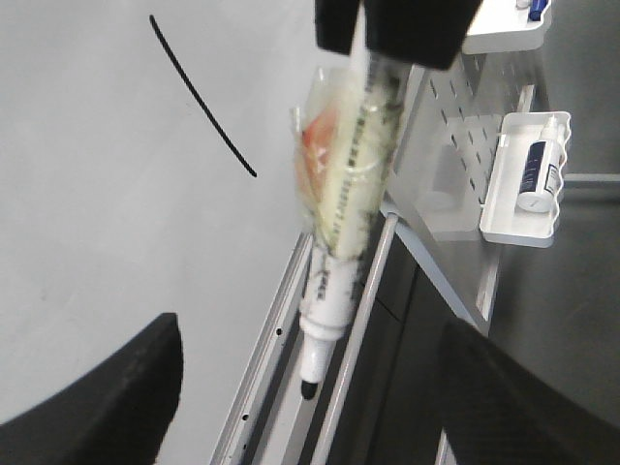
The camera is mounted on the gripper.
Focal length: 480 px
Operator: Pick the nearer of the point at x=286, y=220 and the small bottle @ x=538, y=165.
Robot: point at x=286, y=220
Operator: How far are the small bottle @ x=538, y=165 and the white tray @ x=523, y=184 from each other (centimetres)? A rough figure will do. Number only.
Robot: 3
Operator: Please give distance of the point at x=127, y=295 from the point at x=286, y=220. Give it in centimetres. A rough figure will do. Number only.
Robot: 11
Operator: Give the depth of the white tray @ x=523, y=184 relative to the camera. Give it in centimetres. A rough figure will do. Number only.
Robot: 60
